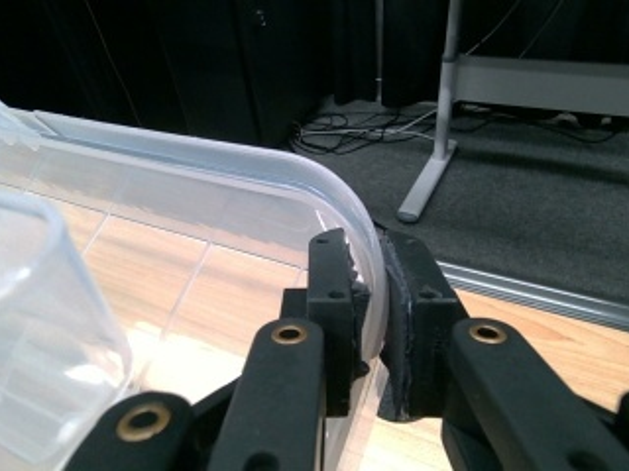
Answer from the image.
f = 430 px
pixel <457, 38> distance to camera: 129.0 cm
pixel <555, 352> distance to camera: 25.2 cm
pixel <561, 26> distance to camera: 142.1 cm
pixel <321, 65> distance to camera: 186.1 cm
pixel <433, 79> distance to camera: 180.3 cm
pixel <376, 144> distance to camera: 171.1 cm
